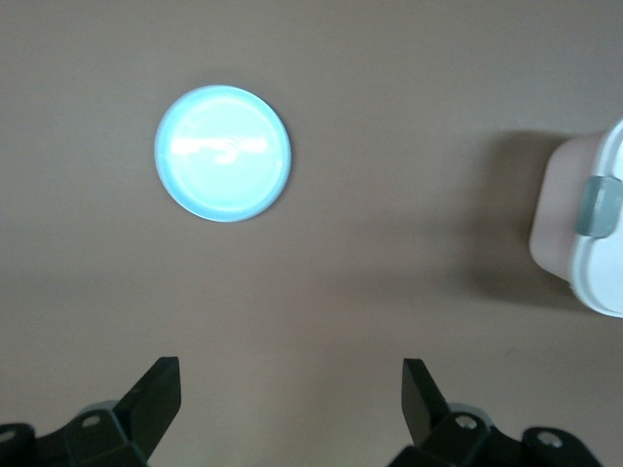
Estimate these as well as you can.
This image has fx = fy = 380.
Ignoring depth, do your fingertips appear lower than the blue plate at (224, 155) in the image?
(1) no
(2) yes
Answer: 2
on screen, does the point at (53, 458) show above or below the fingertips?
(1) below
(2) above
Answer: 1
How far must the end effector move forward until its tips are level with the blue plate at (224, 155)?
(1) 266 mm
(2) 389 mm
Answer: 2
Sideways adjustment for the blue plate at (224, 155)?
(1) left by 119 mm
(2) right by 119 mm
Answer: 1
